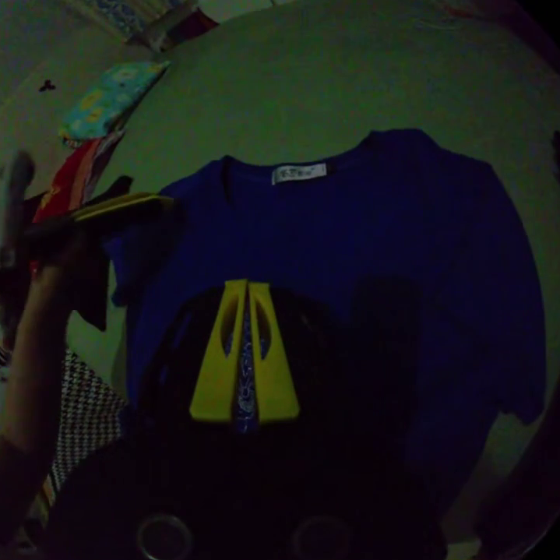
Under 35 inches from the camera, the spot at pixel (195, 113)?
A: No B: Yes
B
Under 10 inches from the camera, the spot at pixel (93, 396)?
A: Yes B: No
B
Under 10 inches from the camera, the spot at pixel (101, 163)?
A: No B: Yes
A
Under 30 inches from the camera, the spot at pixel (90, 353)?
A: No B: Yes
B
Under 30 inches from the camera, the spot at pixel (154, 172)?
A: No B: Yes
B
